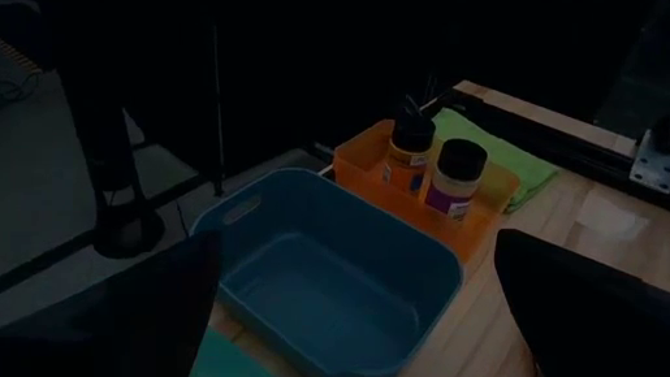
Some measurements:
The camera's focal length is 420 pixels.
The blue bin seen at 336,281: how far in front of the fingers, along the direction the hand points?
26.2 cm
